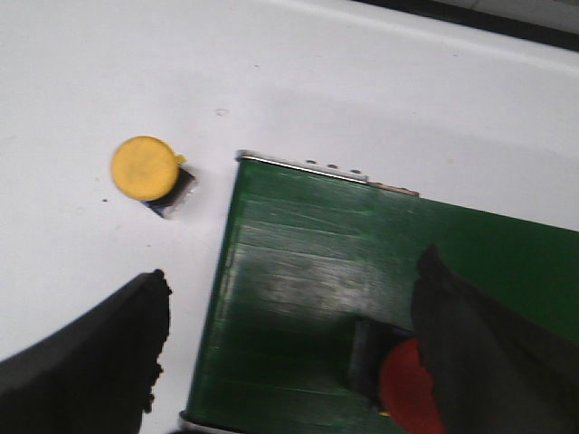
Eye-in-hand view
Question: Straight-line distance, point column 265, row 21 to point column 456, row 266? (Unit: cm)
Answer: 23.6 centimeters

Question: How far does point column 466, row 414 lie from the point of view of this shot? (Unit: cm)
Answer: 9.2 centimeters

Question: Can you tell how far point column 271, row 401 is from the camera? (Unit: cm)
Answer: 24.6 centimeters

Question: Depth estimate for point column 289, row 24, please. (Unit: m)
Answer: 0.359 meters

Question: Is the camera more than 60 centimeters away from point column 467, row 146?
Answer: no

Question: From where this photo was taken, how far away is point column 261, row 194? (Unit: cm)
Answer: 26.6 centimeters

